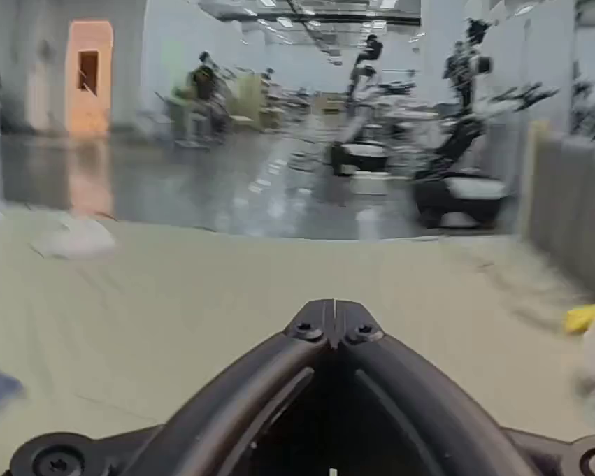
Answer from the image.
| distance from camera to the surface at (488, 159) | 4.07 meters |
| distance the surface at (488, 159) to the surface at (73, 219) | 4.18 meters |
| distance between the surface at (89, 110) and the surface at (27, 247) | 7.06 meters |
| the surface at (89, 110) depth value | 6.79 meters |
